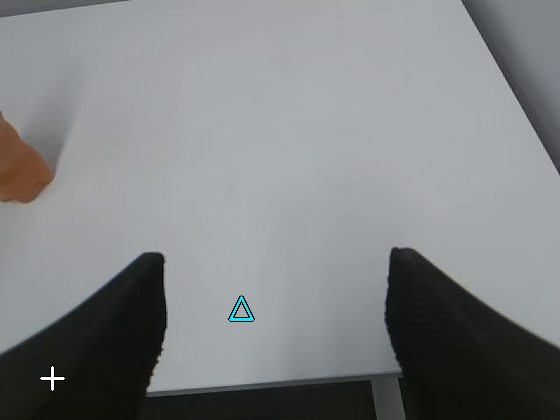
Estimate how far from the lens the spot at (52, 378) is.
7 cm

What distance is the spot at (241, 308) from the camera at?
37 cm

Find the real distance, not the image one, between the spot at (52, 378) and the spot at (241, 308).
31 cm

